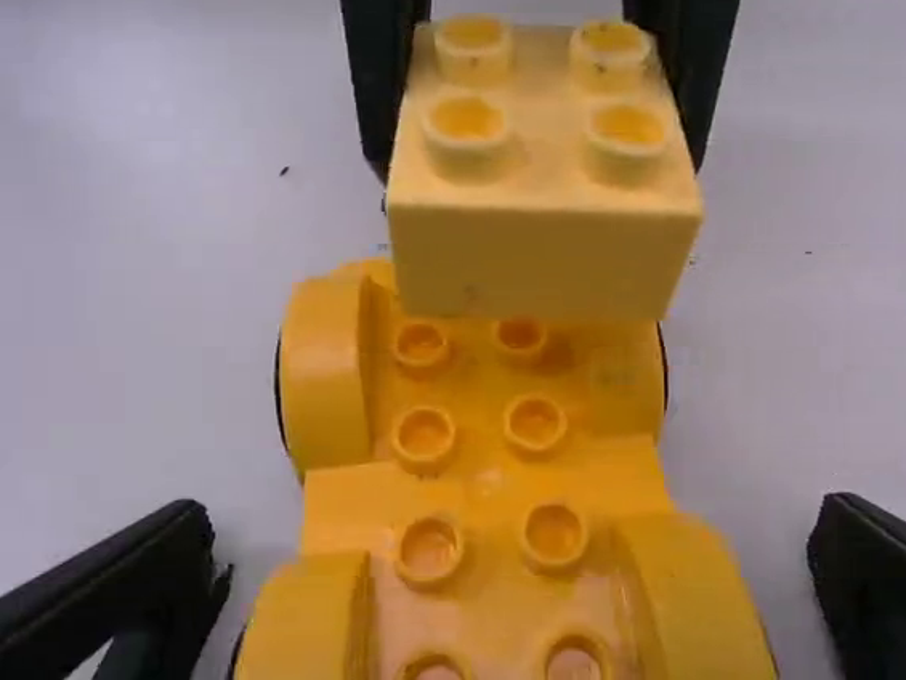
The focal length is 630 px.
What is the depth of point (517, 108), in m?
0.073
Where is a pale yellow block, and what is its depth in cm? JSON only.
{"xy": [544, 191], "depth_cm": 6.5}
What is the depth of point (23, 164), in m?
0.170
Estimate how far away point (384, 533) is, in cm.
8.5
